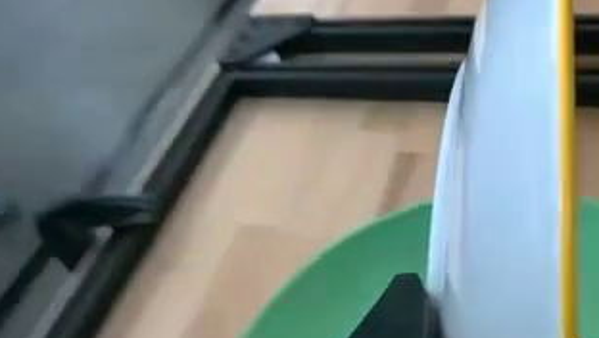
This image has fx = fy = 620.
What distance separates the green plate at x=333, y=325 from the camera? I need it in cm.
It's roughly 30.9 cm from the lens.
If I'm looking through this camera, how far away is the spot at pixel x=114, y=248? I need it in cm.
Close to 39.6 cm.
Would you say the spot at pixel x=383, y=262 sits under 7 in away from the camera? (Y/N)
N
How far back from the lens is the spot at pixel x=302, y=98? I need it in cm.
It's about 47.0 cm away.
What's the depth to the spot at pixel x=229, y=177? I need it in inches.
17.1 in, roughly.
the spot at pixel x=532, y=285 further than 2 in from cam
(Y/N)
Y
